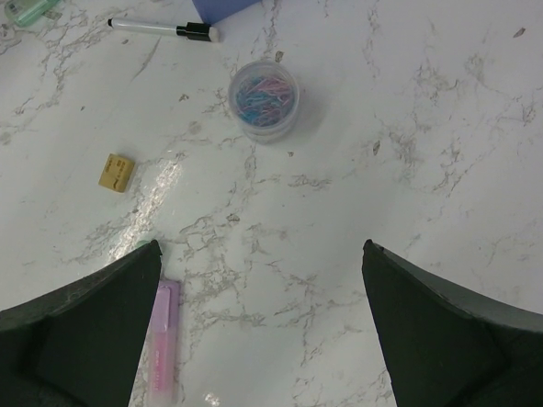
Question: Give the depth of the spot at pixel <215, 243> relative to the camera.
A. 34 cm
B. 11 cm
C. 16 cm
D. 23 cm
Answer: A

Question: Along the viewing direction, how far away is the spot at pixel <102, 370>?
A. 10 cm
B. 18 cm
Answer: A

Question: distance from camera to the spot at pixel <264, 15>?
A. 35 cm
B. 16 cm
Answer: A

